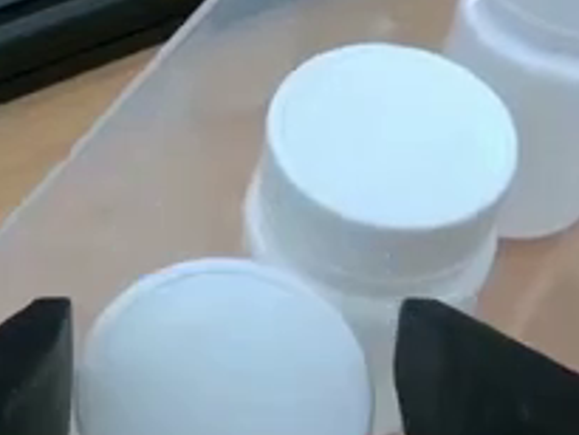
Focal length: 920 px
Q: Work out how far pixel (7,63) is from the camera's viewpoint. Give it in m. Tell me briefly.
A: About 0.221 m from the camera.
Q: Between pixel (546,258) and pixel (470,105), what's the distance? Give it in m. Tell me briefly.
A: Estimated: 0.090 m.
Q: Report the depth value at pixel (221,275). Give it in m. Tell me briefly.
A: About 0.114 m from the camera.
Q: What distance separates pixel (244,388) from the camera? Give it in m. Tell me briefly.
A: Depth: 0.106 m.
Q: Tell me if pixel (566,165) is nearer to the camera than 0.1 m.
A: No.
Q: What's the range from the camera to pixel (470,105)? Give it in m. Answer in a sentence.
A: Its depth is about 0.133 m.
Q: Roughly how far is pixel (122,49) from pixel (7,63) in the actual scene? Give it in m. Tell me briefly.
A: About 0.032 m, straight-line.
